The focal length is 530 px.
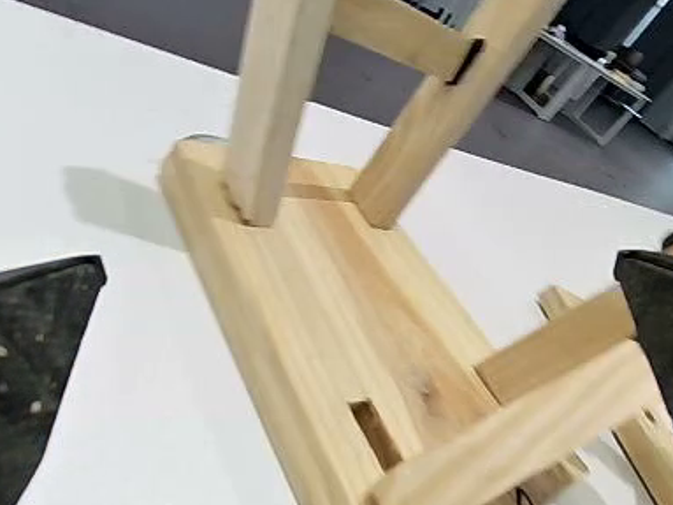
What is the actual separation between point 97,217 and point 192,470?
0.131 meters

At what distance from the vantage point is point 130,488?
17.4cm

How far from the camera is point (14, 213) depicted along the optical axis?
0.789ft

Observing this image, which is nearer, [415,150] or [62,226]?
[62,226]

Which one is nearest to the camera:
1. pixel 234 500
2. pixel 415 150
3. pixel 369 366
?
pixel 234 500

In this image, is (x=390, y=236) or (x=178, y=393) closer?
(x=178, y=393)

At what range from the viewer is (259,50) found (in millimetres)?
238

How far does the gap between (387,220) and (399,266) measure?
1.54 inches

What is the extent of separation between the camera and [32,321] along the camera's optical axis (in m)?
0.082

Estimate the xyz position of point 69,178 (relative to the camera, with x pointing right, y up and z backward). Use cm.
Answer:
(-12.6, 3.5, -27.1)

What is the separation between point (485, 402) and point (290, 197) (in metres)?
0.160

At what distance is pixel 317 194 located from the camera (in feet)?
1.126

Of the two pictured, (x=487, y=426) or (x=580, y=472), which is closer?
(x=487, y=426)

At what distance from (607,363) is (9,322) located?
0.199 meters

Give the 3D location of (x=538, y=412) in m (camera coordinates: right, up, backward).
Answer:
(0.079, -0.062, -0.200)

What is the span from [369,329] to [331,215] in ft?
0.307

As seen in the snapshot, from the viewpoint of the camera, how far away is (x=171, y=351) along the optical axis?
220mm

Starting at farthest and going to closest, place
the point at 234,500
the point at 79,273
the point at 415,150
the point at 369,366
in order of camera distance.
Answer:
the point at 415,150 > the point at 369,366 > the point at 234,500 > the point at 79,273

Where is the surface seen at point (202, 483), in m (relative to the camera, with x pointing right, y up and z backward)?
(-0.044, -0.077, -0.185)

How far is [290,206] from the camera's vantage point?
1.029ft

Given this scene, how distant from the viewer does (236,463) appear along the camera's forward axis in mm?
196

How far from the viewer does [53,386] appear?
0.285 ft
